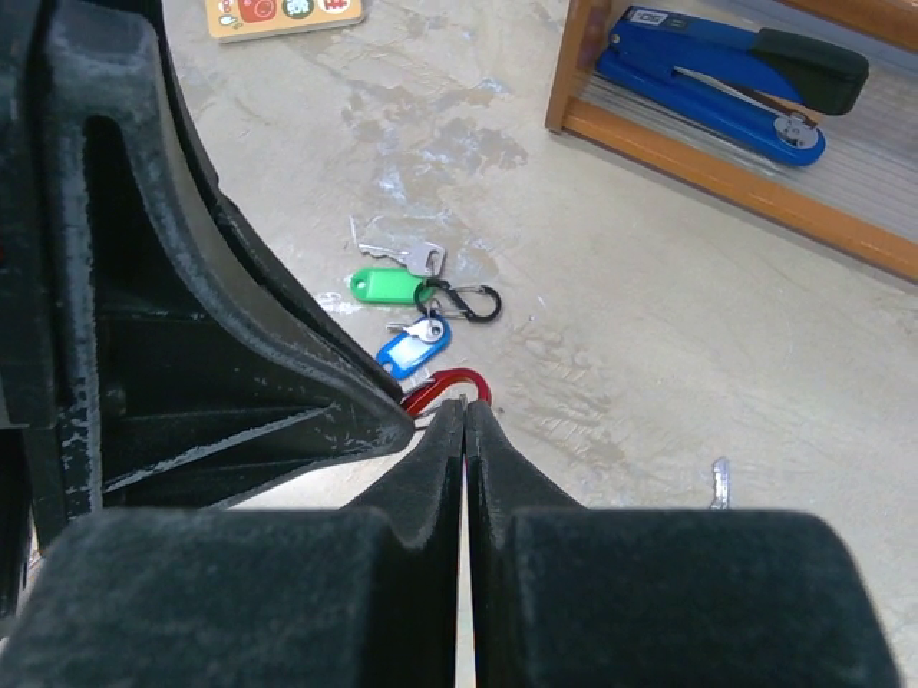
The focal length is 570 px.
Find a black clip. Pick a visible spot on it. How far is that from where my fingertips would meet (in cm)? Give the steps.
Where the fingertips would meet: at (464, 411), depth ≈ 15.0 cm
Black clip: at (464, 311), depth ≈ 32.7 cm
Ahead = object depth − fingertip depth = 32.7 − 15.0 = 17.7 cm
Right of the fingertips ≈ -0.2 cm
Down from the fingertips ≈ -3.9 cm
Straight-line distance = √(ahead² + right² + down²) = √(17.7² + (-0.2)² + (-3.9)²) = 18.1 cm
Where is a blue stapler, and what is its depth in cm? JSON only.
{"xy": [715, 72], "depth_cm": 33.6}
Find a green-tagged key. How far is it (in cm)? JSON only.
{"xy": [375, 285], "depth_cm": 33.4}
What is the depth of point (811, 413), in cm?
31.9
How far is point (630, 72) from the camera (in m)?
0.363
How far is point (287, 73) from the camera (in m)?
0.383
